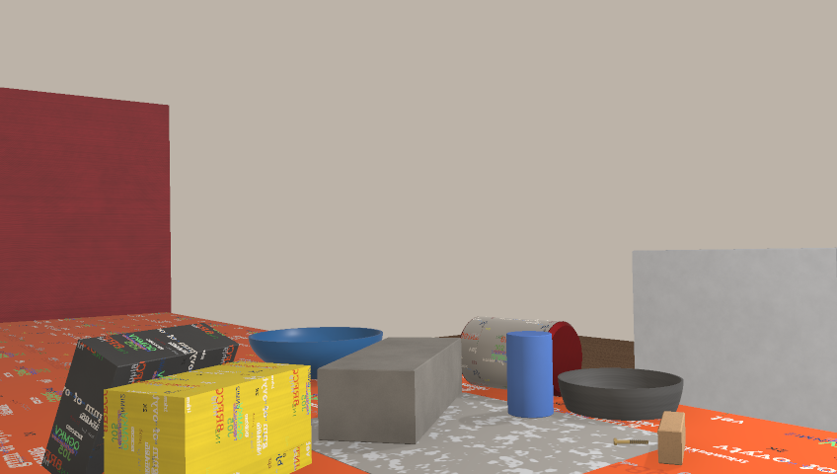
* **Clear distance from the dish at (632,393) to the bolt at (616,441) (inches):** 2.8 inches
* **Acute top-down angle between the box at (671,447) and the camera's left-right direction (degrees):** 68°
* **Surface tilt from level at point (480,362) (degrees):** 80°
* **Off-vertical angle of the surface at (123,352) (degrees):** 66°
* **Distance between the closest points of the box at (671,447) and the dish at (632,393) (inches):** 2.4 inches
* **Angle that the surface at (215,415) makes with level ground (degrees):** 90°
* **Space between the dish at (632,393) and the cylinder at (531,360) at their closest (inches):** 0.4 inches
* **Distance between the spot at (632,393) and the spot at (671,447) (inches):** 4.7 inches
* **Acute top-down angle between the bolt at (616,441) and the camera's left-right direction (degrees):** 7°
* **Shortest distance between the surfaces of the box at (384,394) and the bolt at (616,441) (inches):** 5.7 inches
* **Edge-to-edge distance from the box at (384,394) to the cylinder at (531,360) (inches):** 2.2 inches
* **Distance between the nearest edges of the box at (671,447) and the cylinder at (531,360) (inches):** 4.4 inches
